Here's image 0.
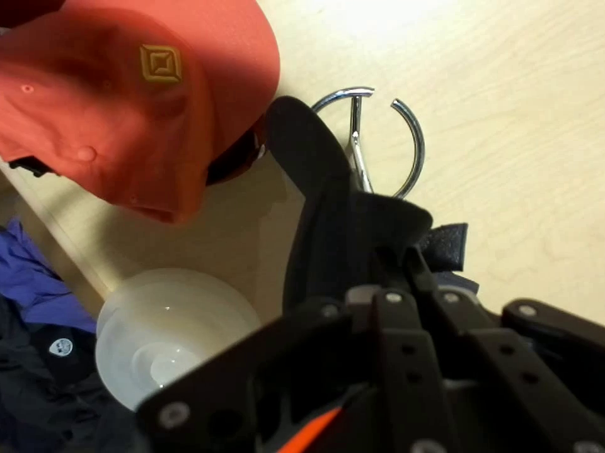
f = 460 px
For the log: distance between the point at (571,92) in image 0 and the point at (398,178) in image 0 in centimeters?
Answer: 18.0 cm
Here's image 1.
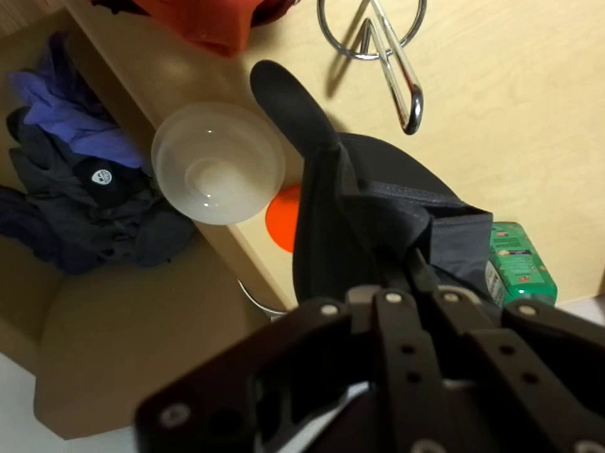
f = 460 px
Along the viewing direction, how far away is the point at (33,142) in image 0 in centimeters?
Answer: 36.2 cm
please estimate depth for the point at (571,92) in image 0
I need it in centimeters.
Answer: 43.6 cm
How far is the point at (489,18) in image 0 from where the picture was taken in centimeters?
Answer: 41.6 cm
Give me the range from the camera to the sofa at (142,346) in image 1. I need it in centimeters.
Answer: 102.1 cm
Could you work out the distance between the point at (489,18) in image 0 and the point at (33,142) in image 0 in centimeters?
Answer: 40.0 cm
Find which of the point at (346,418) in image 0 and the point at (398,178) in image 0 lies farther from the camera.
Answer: the point at (398,178) in image 0
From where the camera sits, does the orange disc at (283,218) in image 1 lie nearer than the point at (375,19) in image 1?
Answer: no
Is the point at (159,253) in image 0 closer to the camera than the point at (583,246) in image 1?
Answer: yes
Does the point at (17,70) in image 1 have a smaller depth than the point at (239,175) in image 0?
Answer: no
